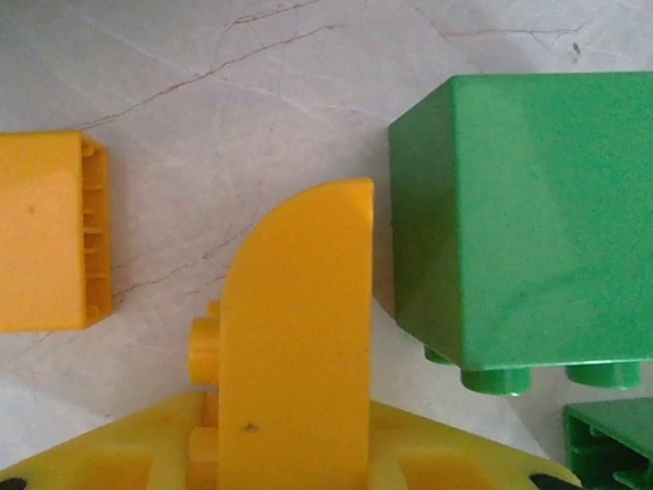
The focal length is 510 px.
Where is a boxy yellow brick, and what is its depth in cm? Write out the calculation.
Location: (25, 230)
Edge pixels: (21, 133), (29, 331)
Size in the image = sqrt((29 - 21)^2 + (331 - 133)^2) = 198 px
Physical size ≈ 3.1 cm
Distance from the camera = focal length * physical size / size in the image = 510 * 3.1 / 198 = 8.0 cm
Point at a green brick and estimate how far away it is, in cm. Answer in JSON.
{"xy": [540, 223], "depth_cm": 6.6}
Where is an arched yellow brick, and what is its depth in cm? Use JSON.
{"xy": [299, 347], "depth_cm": 6.1}
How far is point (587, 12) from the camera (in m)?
0.10
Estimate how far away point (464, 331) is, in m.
0.07
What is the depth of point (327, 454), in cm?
6.1
